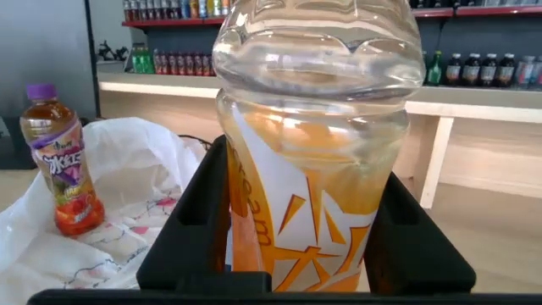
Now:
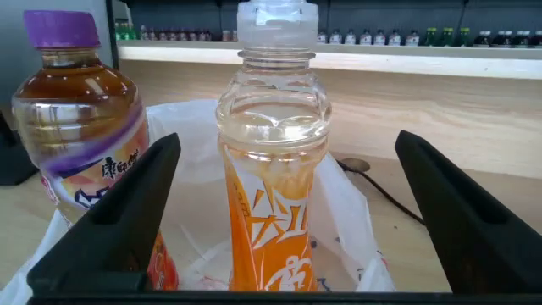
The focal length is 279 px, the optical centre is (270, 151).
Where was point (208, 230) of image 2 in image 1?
[134, 193]
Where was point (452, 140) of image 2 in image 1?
hidden
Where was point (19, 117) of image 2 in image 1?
[23, 124]
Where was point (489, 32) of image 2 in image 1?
[459, 55]
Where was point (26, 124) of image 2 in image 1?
[25, 127]
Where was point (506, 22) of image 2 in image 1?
[474, 46]
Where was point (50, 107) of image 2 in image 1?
[34, 120]
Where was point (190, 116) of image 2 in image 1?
[122, 126]
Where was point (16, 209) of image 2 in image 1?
[32, 181]
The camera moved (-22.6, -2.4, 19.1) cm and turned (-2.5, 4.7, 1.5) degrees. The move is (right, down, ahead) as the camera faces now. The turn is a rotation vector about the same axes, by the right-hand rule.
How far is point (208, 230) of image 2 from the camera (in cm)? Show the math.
In image 1: (134, 193)
Lens distortion: small
With the camera's turn undone = (134, 193) rotated by (2.5, -4.7, -1.5) degrees = (106, 186)
Shift in x = 106 - 208 = -102 px
Pixels from centre = 106 - 270 = -164 px
Depth = (focal length * move right - pixels from centre * move ahead) / shift = (279 * (-22.6) - (-164) * 19.1) / (-102) = (-6305.4 - (-3132.4)) / (-102) = -3173 / (-102) = 31.1 cm
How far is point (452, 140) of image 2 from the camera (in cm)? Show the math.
In image 1: hidden, so can't triangulate
Depth by eye: about 43.4 cm
